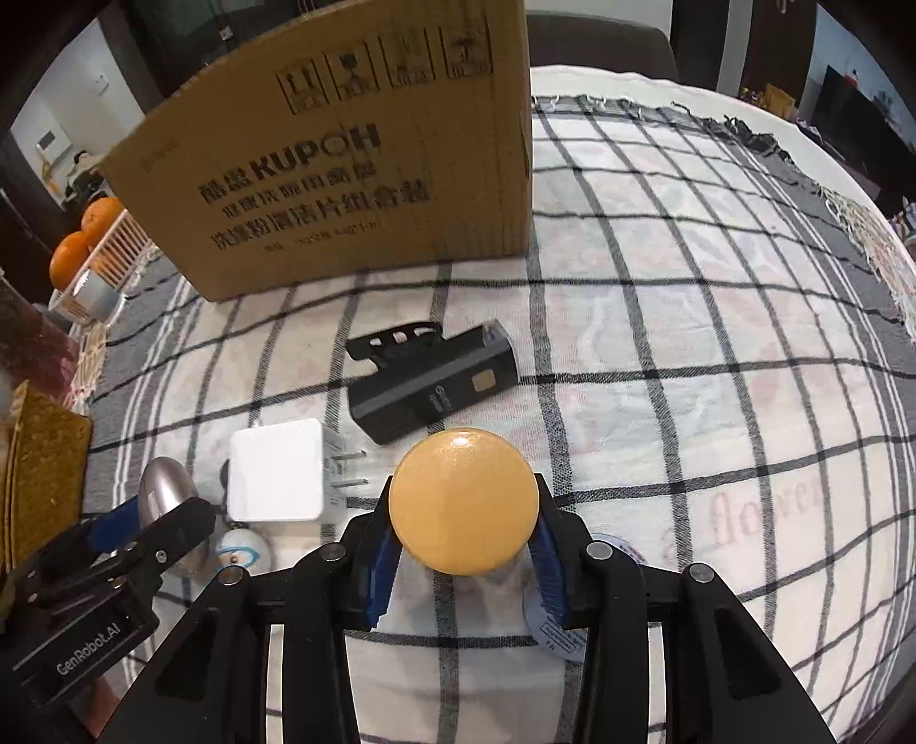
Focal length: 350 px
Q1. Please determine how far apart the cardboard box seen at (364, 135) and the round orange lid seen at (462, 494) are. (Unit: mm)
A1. I'd say 138 millimetres.

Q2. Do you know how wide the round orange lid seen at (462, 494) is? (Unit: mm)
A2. Around 39 millimetres across.

